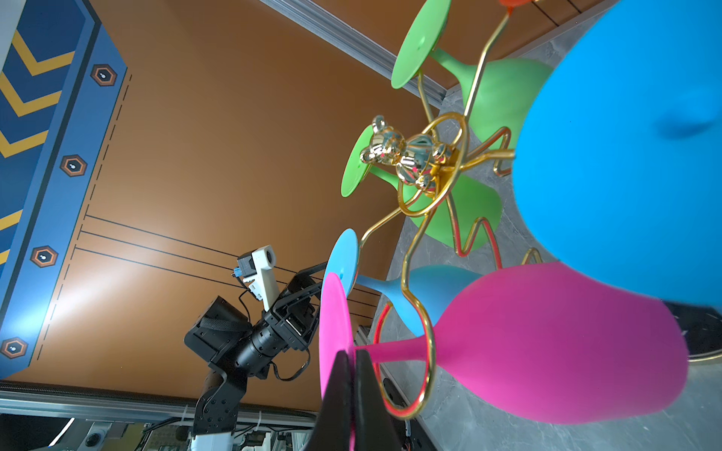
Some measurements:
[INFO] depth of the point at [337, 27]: 679mm
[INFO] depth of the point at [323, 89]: 708mm
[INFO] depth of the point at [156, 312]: 628mm
